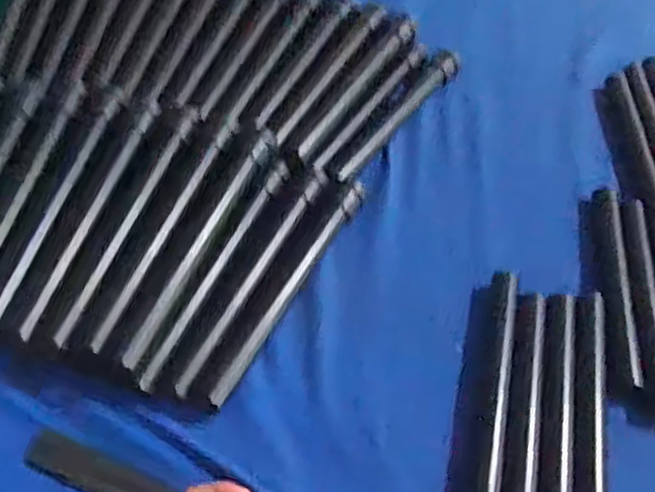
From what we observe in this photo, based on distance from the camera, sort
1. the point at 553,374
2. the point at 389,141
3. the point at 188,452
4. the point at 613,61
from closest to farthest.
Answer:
the point at 188,452
the point at 553,374
the point at 389,141
the point at 613,61

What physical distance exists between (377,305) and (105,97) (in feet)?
1.022

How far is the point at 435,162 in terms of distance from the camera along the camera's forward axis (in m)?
0.659

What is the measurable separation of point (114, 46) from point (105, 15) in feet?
0.170

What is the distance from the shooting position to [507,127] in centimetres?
69.5

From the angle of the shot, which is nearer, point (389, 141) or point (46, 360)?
point (46, 360)

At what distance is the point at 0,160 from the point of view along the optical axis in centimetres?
54.1

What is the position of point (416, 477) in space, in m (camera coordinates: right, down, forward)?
(0.064, 0.165, 0.465)

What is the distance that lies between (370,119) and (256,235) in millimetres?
200

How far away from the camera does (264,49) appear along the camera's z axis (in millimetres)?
678

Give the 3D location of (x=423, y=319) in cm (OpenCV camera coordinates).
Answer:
(8.1, 6.2, 54.9)

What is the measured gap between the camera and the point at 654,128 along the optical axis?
2.320 feet

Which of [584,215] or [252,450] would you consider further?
[584,215]

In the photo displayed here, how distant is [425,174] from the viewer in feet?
2.123

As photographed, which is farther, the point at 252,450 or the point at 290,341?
the point at 290,341

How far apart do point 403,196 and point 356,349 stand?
0.560 ft

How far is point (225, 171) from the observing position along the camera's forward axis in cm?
55.8

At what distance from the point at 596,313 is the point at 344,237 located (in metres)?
0.223

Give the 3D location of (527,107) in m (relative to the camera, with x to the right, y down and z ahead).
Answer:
(0.218, -0.151, 0.714)

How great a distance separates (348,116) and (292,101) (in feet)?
0.197

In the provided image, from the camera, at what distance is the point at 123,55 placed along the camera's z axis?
650 mm

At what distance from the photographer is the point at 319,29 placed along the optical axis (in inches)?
27.52

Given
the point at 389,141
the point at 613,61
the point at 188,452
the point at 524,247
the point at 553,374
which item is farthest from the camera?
the point at 613,61
